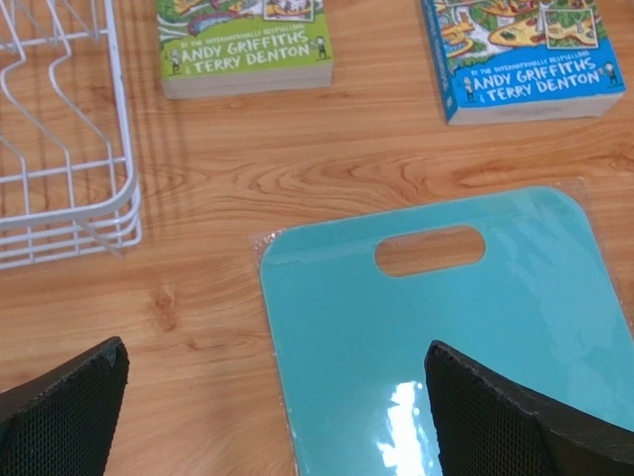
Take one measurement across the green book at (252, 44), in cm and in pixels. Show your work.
Actual span ≈ 12.9 cm
Edge pixels: (160, 50), (330, 39)
Apparent span = sqrt((330 - 160)^2 + (50 - 39)^2) = 170 px
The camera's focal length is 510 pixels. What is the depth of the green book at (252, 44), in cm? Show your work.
Depth = focal length * actual span / apparent span = 510 * 12.9 / 170 = 38.7 cm
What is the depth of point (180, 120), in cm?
39.6
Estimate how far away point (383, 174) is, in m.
0.39
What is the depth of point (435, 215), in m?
0.38
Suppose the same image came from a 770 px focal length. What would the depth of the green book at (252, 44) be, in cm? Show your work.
Depth = focal length * actual span / apparent span = 770 * 12.9 / 170 = 58.4 cm
